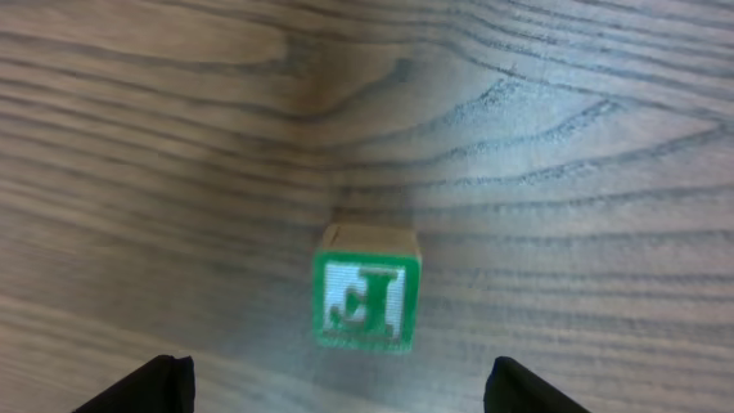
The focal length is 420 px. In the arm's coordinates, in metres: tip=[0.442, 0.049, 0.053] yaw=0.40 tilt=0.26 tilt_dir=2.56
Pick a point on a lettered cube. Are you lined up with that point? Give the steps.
Lettered cube: pixel (367, 259)
Going straight down, the gripper lands at: (338, 310)
Offset right in the picture ≈ 0.009 m
Offset up in the picture ≈ 0.018 m
Picture right, in the arm's axes = (cos(yaw), sin(yaw)) = (cos(0.40), sin(0.40)) = (0.921, 0.389)
Picture up, in the arm's axes = (-sin(yaw), cos(yaw)) = (-0.389, 0.921)
Move = offset right × picture right + offset up × picture up = 0.009 × (0.921, 0.389) + 0.018 × (-0.389, 0.921) = (0.001, 0.020) m
New position = tip + move = (0.442, 0.049) + (0.001, 0.020) = (0.443, 0.069) m
Distance to move = √(0.001² + 0.020²) = 0.02002 m
Lined up (within 0.02 m)? 0.02002 ≥ 0.02, so no
